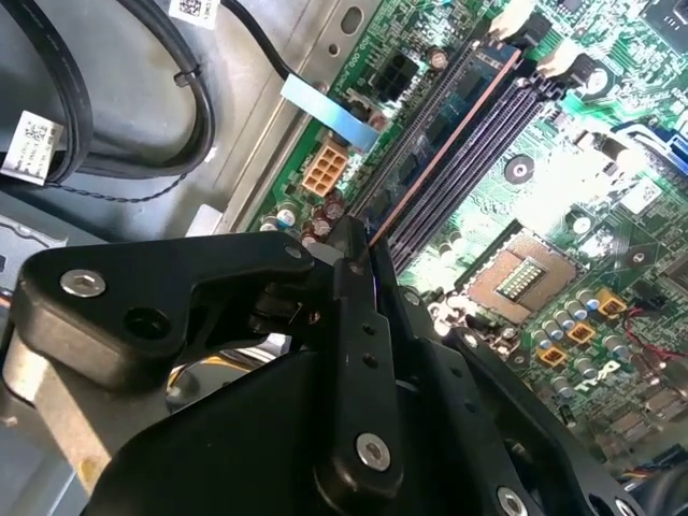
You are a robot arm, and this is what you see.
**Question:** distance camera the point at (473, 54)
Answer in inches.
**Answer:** 5.6

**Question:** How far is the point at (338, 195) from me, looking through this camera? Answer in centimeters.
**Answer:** 16.7

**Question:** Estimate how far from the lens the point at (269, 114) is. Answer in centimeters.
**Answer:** 17.2

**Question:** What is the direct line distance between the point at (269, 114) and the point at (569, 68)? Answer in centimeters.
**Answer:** 10.9

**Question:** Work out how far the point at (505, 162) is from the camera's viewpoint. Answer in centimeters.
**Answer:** 16.9

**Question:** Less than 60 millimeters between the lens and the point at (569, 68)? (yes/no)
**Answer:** no

